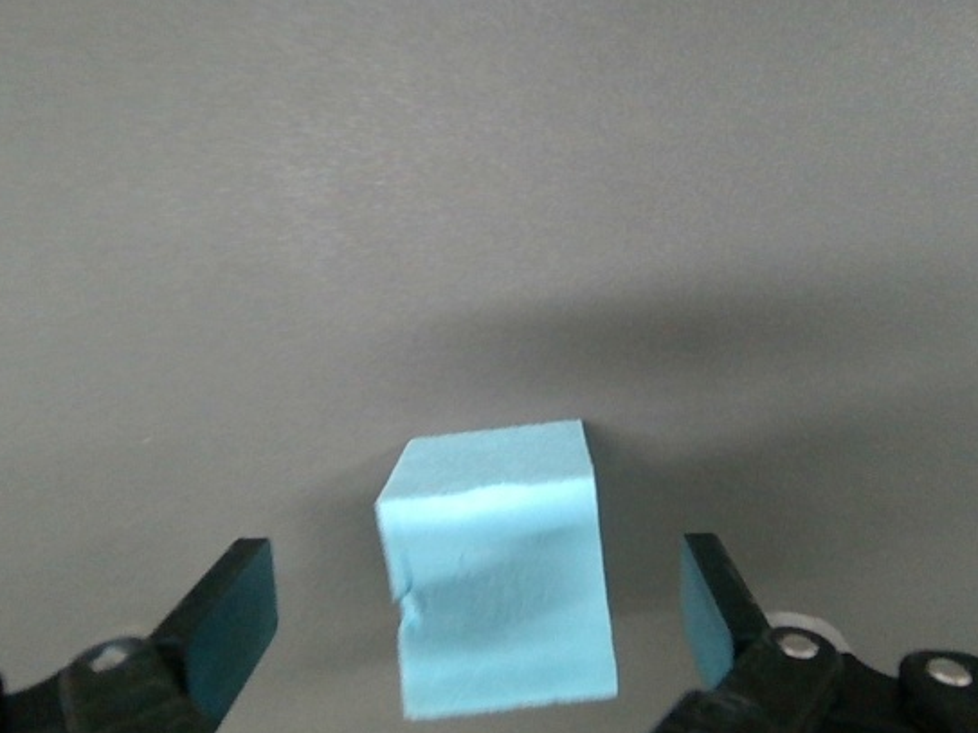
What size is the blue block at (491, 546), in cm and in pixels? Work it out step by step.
True span ~ 8.1 cm
Edge pixels: (477, 430), (511, 709)
Apparent span = sqrt((511 - 477)**2 + (709 - 430)**2) = 281 px
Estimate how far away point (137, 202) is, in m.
0.226
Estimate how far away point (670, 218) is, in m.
0.225
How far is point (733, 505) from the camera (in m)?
0.235
